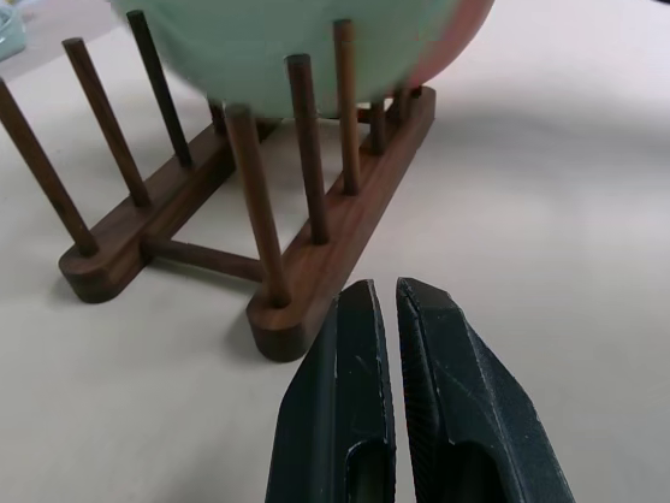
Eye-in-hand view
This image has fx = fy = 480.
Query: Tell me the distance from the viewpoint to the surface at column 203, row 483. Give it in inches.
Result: 5.7 in
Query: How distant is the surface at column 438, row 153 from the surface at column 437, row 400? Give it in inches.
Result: 9.0 in
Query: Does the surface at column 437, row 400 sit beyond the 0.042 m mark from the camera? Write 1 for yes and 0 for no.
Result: 1
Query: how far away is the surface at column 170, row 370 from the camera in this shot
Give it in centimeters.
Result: 17.7 cm
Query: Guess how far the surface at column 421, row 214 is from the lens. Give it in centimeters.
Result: 23.5 cm
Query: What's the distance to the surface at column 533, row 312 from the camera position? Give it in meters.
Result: 0.183 m
